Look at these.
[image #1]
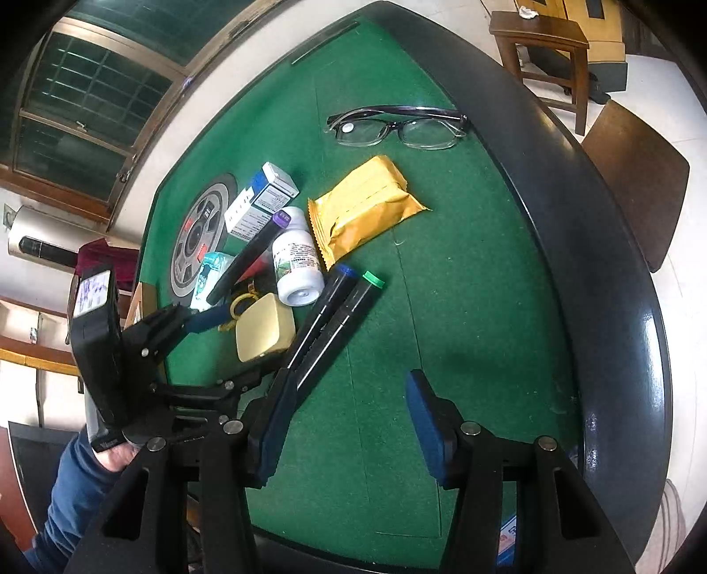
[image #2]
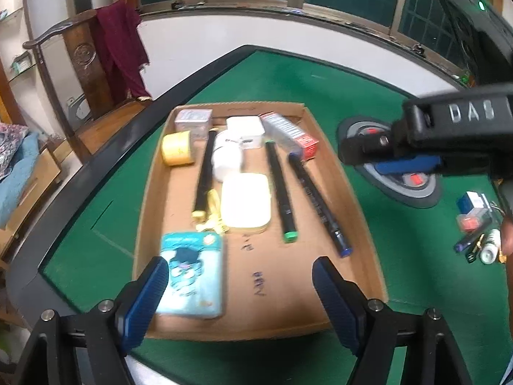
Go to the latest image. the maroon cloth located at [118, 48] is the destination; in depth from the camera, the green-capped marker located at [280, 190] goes farther
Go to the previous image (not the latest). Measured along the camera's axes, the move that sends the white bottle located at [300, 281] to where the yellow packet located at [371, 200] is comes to 5 centimetres right, 5 centimetres up and 2 centimetres back.
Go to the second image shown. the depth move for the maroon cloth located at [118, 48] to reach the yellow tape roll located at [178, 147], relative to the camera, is closer
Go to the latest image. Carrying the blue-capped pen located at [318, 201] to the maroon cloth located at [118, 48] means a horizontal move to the left in the frame.
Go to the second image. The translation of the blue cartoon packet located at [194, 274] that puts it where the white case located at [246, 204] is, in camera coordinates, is 4 centimetres right, 6 centimetres up and 4 centimetres forward.
